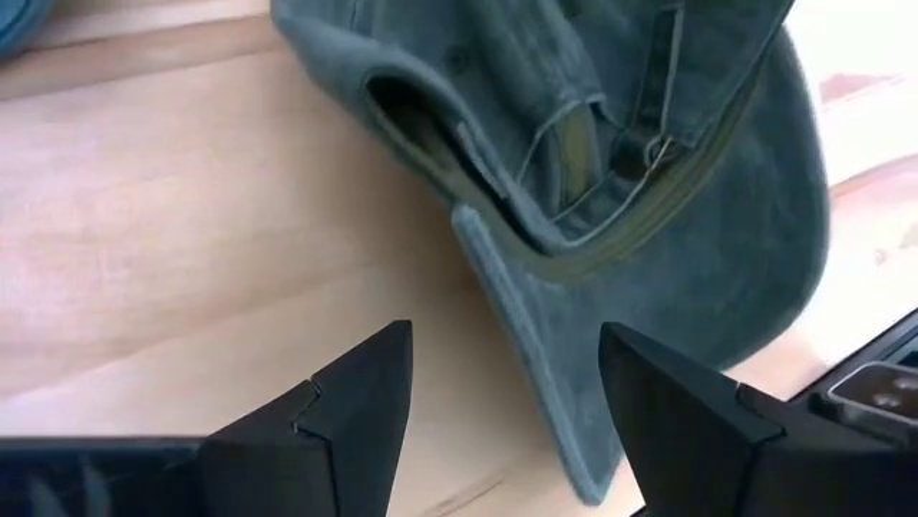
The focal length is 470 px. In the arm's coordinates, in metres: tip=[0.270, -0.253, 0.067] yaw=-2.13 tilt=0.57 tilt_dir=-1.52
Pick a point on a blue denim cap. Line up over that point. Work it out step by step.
Blue denim cap: at (597, 121)
Spot straight below the gripper: (503, 343)
Gap right in the picture ~ 0.071 m
Gap up in the picture ~ 0.071 m
Picture right, in the arm's axes = (cos(yaw), sin(yaw)) = (cos(-2.13), sin(-2.13)) = (-0.531, -0.848)
Picture up, in the arm's axes = (-sin(yaw), cos(yaw)) = (0.848, -0.531)
Move = gap right * picture right + gap up * picture up = 0.071 * (-0.531, -0.848) + 0.071 * (0.848, -0.531) = (0.023, -0.098) m
Goal = tip + move = (0.270, -0.253) + (0.023, -0.098) = (0.293, -0.351) m
Length of the move = sqrt(0.023**2 + (-0.098)**2) = 0.101 m
Lined up already (within 0.02 m)? 0.101 >= 0.02, so no
